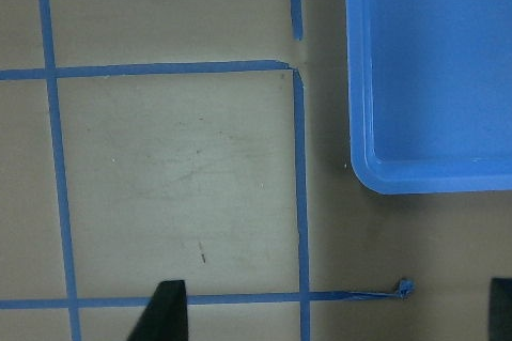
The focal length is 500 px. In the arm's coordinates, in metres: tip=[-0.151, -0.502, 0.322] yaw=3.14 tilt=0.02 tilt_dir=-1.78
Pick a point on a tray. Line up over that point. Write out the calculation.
Tray: pixel (495, 3)
Going straight down, the gripper lands at: (315, 135)
Offset right in the image ≈ 0.173 m
Offset up in the image ≈ 0.122 m
Image right, in the arm's axes = (cos(yaw), sin(yaw)) = (cos(3.14), sin(3.14)) = (-1.000, 0.002)
Image up, in the arm's axes = (-sin(yaw), cos(yaw)) = (-0.002, -1.000)
Move = offset right * image right + offset up * image up = 0.173 * (-1.000, 0.002) + 0.122 * (-0.002, -1.000) = (-0.173, -0.122) m
New position = tip + move = (-0.151, -0.502) + (-0.173, -0.122) = (-0.324, -0.624) m
Distance to move = sqrt((-0.173)^2 + (-0.122)^2) = 0.212 m
Lined up already (within 0.02 m)? 0.212 >= 0.02, so no
